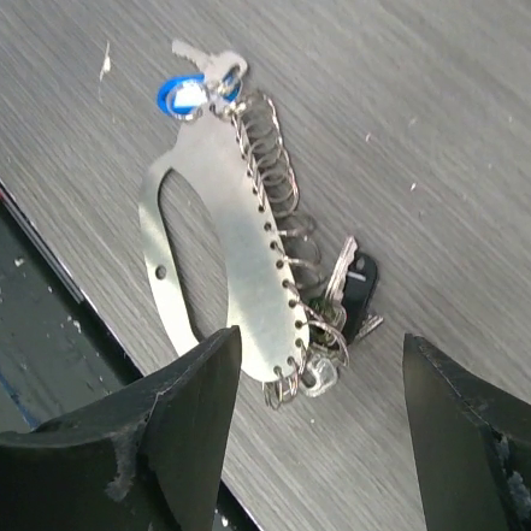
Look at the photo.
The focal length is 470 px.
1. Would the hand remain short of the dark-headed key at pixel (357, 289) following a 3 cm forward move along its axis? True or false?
True.
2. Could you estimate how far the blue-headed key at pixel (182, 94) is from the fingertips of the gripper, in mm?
Around 183 mm.
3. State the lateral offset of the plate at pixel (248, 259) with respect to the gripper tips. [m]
Left by 0.036 m.
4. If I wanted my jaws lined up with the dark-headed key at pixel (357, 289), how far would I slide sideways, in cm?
Right by 1.6 cm.
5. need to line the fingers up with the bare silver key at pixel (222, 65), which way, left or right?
Left.
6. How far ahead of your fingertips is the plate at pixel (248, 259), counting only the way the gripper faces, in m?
Around 0.077 m.
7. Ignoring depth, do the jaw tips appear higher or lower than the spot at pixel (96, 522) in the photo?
Higher.
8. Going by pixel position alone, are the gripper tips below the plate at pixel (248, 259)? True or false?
True.
